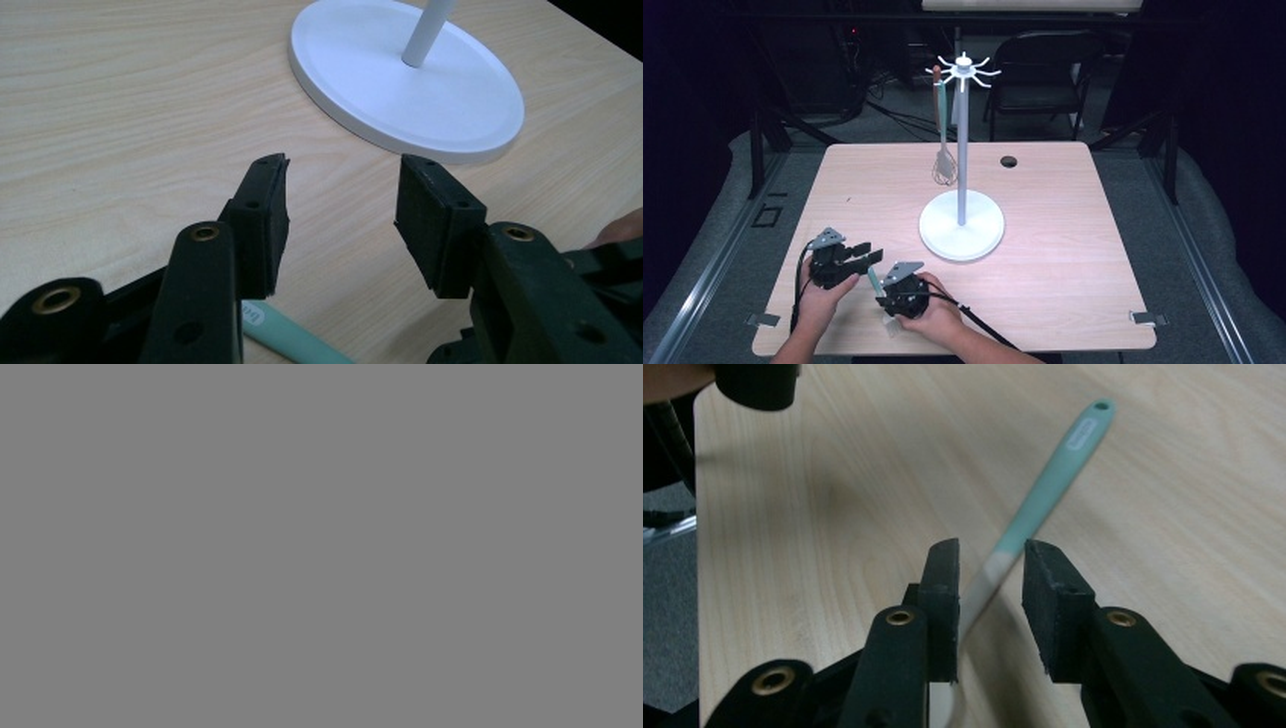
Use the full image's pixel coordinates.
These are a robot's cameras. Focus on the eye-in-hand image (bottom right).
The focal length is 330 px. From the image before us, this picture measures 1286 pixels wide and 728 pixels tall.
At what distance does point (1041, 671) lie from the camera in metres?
0.107

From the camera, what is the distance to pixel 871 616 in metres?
0.124

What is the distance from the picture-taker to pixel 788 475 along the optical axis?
0.172 metres

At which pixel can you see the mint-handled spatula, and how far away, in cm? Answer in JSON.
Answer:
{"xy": [1045, 496], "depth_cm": 13.7}

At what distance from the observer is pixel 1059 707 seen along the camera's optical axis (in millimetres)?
101

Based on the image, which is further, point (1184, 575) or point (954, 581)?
point (1184, 575)

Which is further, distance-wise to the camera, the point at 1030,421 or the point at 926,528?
the point at 1030,421

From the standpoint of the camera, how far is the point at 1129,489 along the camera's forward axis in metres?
0.143

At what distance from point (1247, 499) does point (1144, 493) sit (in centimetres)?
3.9

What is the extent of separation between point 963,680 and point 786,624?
72 millimetres

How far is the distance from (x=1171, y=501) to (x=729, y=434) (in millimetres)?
241

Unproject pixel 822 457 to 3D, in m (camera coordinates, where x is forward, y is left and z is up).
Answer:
(0.176, 0.076, 0.047)

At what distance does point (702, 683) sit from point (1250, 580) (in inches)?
7.79

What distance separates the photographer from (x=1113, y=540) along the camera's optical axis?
130mm

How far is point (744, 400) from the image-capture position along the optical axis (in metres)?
0.113

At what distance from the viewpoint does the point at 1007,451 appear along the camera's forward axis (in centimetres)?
16.3

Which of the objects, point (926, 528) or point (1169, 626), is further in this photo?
point (926, 528)

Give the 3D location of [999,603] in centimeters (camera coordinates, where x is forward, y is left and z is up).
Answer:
(12.1, -1.3, -2.2)
